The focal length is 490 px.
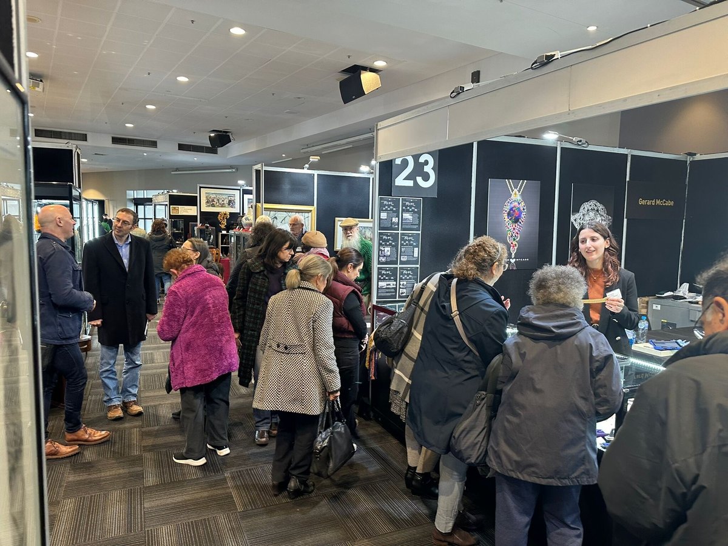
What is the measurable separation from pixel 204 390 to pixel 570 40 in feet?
14.2

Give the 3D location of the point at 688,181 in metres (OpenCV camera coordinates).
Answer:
(3.31, -0.94, 5.00)

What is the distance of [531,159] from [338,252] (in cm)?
215

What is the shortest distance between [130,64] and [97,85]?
1.59m

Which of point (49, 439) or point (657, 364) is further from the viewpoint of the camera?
point (49, 439)

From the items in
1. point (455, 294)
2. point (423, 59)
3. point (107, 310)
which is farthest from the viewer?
point (423, 59)

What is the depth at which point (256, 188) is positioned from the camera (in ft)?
22.9

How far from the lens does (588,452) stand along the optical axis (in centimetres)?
176

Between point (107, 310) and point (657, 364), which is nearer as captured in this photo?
point (657, 364)

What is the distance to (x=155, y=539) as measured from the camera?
230 centimetres

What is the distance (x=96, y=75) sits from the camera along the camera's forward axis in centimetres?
728

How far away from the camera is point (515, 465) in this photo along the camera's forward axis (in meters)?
1.80

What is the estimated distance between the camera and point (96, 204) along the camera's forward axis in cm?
827

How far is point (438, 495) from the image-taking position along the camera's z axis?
2.58 metres

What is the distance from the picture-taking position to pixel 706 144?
4.79 metres

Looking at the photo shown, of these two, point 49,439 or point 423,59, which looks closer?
point 49,439

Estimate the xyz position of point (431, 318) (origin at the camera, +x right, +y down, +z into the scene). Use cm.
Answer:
(30, 21, 222)

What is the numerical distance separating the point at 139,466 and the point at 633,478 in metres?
2.79

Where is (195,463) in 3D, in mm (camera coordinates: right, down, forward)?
(-1023, 1159, 2975)

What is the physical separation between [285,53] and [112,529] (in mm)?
5466

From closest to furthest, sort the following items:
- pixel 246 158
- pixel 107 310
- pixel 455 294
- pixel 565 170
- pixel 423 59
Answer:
pixel 455 294 < pixel 107 310 < pixel 565 170 < pixel 423 59 < pixel 246 158

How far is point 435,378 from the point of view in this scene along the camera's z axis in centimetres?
215

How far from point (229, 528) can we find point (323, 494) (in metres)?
0.54
